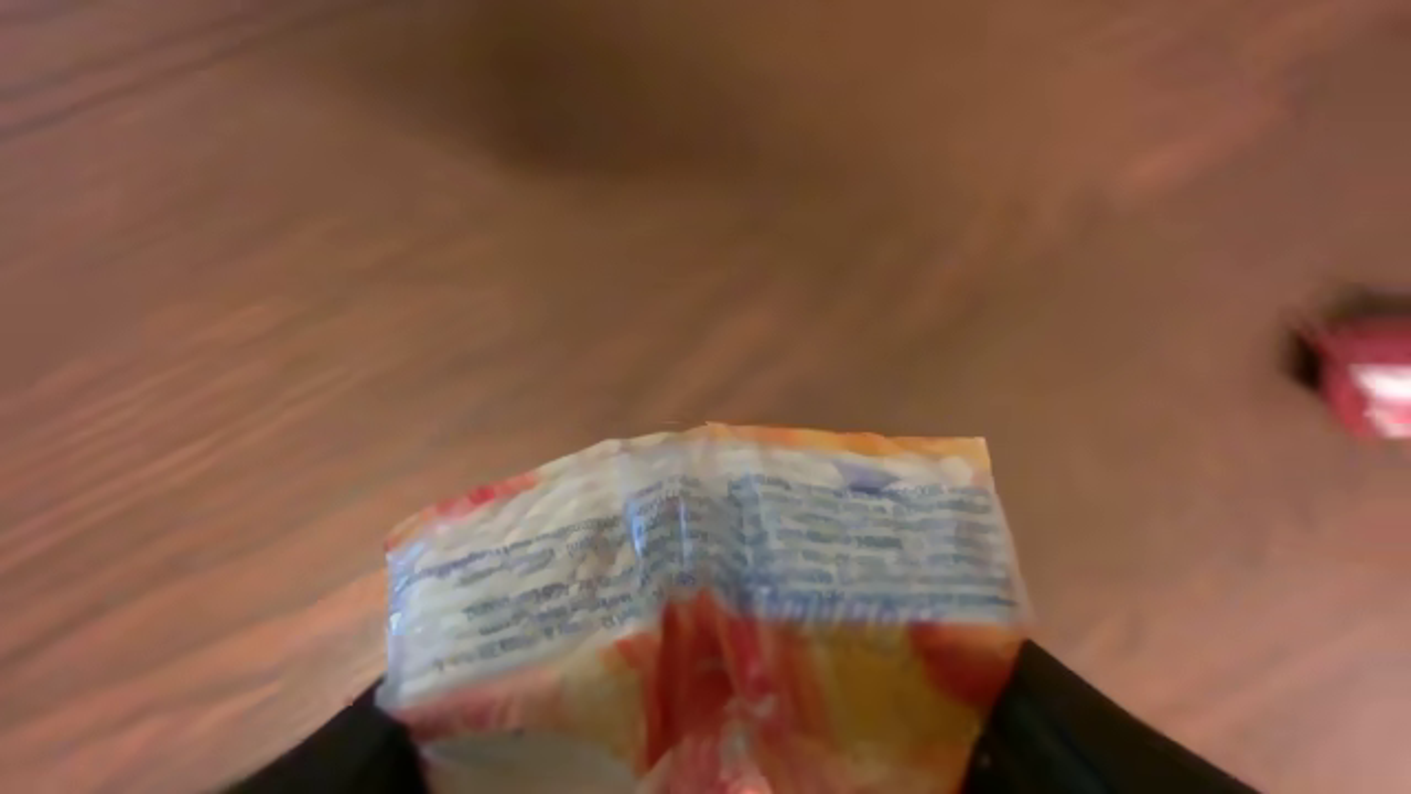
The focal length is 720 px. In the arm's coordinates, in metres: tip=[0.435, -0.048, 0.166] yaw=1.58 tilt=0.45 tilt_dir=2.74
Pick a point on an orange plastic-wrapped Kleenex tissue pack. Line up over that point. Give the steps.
Orange plastic-wrapped Kleenex tissue pack: pixel (708, 609)
Spot straight below the gripper: (697, 656)
Offset right in the image ≈ -0.004 m
Offset up in the image ≈ 0.015 m
Image right, in the arm's axes = (cos(yaw), sin(yaw)) = (cos(1.58), sin(1.58)) = (-0.009, 1.000)
Image up, in the arm's axes = (-sin(yaw), cos(yaw)) = (-1.000, -0.009)
Move = offset right * image right + offset up * image up = -0.004 * (-0.009, 1.000) + 0.015 * (-1.000, -0.009) = (-0.015, -0.004) m
Goal = tip + move = (0.435, -0.048) + (-0.015, -0.004) = (0.420, -0.052) m
Distance to move = sqrt((-0.015)^2 + (-0.004)^2) = 0.016 m
Lined up already (within 0.02 m)? 0.016 < 0.02, so yes
